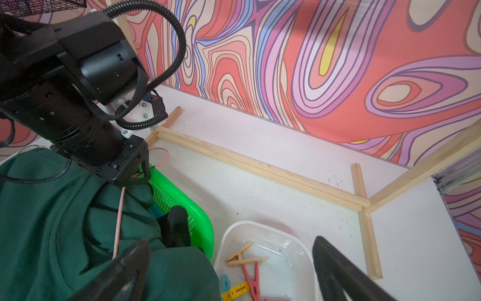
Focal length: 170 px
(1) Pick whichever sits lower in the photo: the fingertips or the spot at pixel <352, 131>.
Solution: The fingertips.
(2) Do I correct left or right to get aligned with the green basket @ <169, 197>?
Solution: Left.
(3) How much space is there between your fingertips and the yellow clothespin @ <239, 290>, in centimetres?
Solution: 26.9 centimetres.
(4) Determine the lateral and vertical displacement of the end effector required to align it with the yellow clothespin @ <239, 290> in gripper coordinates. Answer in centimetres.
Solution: Right: 0.7 centimetres and down: 24.9 centimetres.
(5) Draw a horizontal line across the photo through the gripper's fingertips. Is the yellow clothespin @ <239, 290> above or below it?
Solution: Below.
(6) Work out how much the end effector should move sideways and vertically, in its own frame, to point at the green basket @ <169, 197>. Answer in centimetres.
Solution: Left: 12.5 centimetres and down: 12.6 centimetres.
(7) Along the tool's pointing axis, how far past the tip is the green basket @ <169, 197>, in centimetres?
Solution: 18.4 centimetres.
